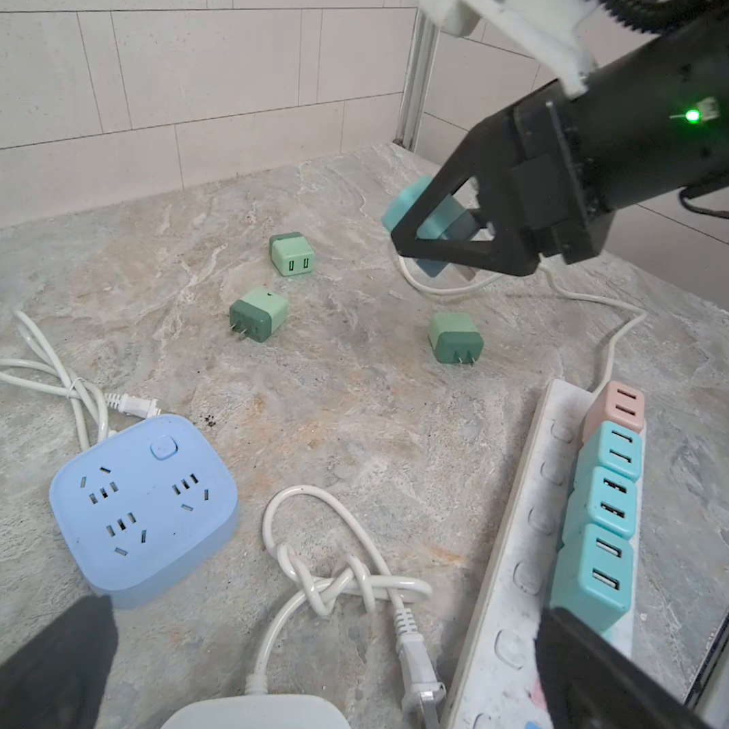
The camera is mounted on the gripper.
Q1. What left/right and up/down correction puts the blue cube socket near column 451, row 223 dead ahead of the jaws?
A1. 3 inches to the right, 1 inch up

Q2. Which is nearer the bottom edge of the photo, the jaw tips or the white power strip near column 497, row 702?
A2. The white power strip near column 497, row 702

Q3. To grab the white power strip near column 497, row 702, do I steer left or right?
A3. Right

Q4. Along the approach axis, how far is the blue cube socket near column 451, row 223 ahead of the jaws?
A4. 8 inches

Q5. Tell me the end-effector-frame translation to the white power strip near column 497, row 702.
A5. 3 inches to the right, then 6 inches down, then 3 inches forward

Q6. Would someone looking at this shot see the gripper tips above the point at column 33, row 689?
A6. Yes

